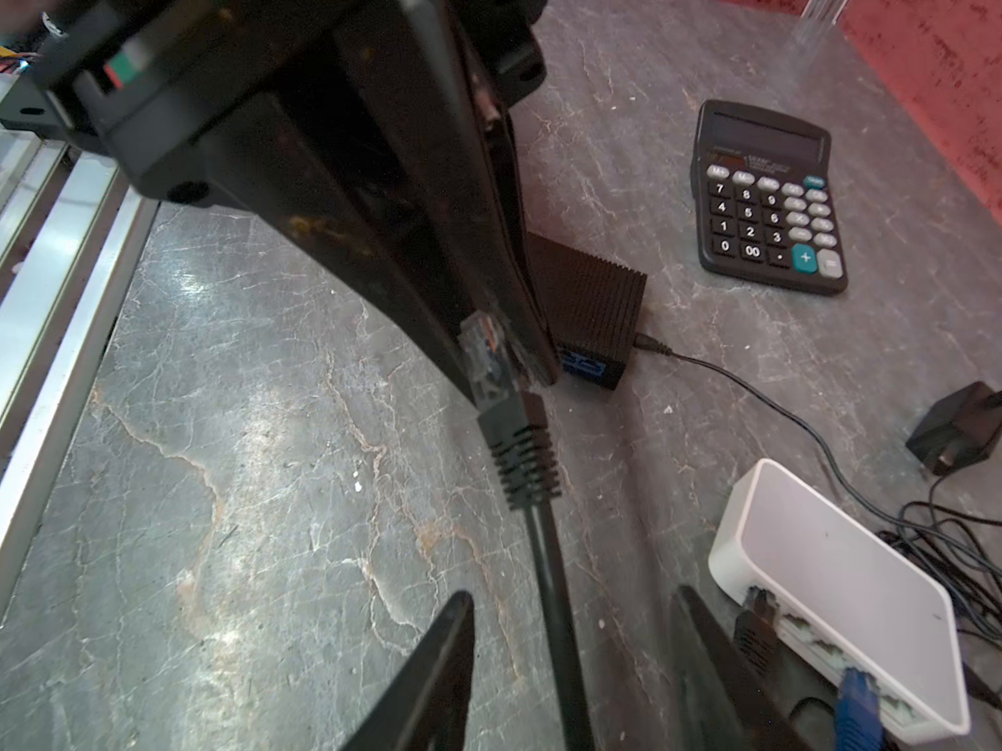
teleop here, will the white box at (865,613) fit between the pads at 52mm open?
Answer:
No.
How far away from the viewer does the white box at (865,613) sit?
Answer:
19.2cm.
